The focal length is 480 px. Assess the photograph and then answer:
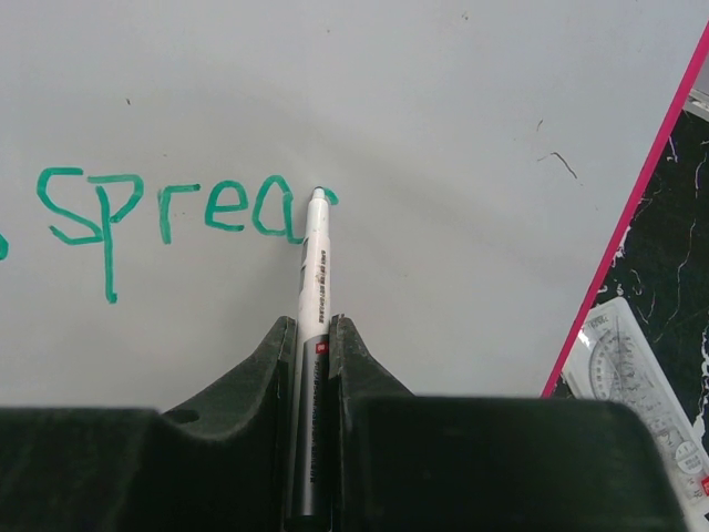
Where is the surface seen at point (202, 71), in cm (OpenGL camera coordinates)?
(-5.0, 6.4, -15.7)

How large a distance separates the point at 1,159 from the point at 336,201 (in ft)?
0.393

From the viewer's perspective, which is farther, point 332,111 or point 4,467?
point 332,111

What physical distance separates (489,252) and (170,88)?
0.490 ft

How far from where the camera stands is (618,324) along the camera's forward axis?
0.401 m

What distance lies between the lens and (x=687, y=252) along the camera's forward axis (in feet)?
1.434

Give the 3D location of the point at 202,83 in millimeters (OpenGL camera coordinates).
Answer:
(-51, 61, -159)

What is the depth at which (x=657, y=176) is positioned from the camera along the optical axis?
45.4 cm

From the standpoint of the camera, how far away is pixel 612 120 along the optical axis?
0.196 metres

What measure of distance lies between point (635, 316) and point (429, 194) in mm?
303

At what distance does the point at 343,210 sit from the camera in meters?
0.197

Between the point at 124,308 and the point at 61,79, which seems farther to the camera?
the point at 124,308

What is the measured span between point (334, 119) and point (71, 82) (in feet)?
0.286

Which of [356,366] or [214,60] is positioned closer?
[356,366]

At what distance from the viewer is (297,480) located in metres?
0.097

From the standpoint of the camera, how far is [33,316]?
20.0 centimetres

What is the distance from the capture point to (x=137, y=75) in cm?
15.4

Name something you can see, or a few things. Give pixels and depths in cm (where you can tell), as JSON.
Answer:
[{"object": "white plastic packet", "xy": [644, 409]}, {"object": "white marker", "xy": [316, 261], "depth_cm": 15.7}]
